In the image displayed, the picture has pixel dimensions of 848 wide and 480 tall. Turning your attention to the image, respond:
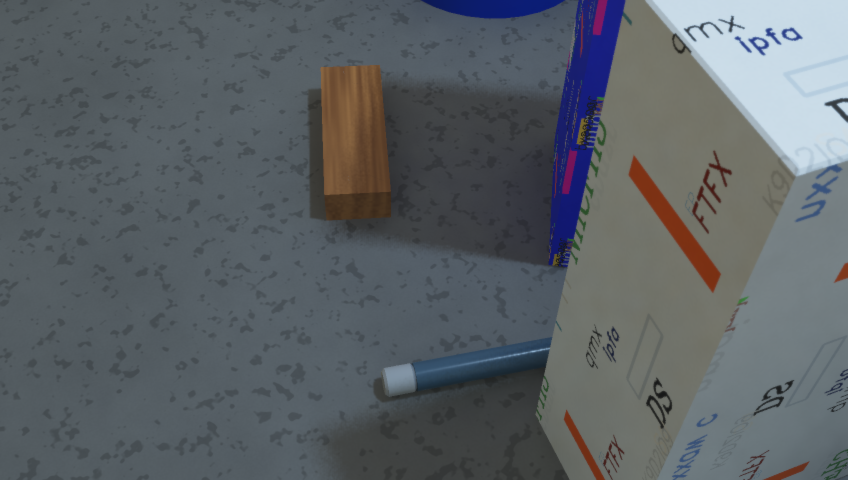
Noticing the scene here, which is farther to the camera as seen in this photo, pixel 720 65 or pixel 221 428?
pixel 221 428

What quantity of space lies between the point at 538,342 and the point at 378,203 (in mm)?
88

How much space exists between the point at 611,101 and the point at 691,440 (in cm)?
8.9

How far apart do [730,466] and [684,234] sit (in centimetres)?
9.6

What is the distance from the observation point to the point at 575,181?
347 millimetres

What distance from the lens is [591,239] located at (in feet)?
0.843

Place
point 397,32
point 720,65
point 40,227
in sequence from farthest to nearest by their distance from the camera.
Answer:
point 397,32 → point 40,227 → point 720,65

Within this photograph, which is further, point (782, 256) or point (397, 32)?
point (397, 32)

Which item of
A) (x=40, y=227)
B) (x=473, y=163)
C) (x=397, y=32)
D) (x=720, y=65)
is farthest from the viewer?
(x=397, y=32)

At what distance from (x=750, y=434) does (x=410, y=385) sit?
0.398 feet

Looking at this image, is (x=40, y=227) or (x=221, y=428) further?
(x=40, y=227)

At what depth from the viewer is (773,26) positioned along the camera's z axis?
0.194 m

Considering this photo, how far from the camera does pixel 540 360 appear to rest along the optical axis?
0.349 metres

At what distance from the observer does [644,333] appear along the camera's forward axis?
0.243m

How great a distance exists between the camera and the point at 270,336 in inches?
14.25

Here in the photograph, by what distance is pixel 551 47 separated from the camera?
1.538 ft

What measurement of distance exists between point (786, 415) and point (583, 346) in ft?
0.187

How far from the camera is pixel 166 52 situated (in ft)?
1.512

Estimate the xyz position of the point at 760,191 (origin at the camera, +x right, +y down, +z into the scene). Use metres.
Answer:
(0.062, -0.009, 0.180)

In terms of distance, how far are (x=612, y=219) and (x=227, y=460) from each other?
16.3cm

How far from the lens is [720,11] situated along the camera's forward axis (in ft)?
0.644

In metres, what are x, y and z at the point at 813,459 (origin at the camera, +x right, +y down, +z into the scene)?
(0.119, 0.067, 0.302)

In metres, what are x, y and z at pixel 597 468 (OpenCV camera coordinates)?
(0.053, 0.070, 0.300)
